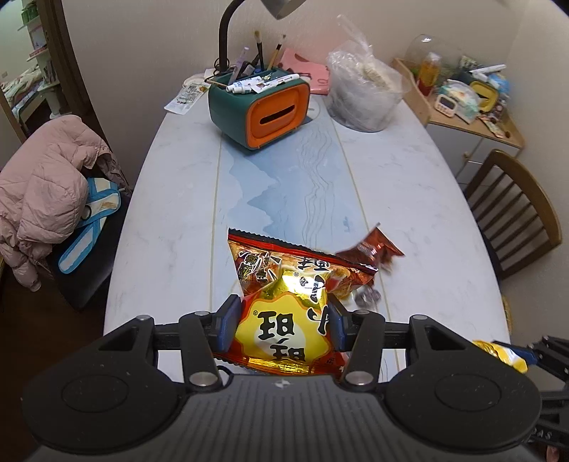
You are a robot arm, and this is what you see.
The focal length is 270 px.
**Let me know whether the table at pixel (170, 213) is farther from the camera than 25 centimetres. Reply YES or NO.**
YES

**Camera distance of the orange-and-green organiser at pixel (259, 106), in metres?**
0.481

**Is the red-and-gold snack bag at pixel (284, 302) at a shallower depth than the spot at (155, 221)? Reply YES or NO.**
YES

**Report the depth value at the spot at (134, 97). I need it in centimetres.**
87.4

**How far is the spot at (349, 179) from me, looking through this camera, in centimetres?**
56.6

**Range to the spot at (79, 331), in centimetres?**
94.9

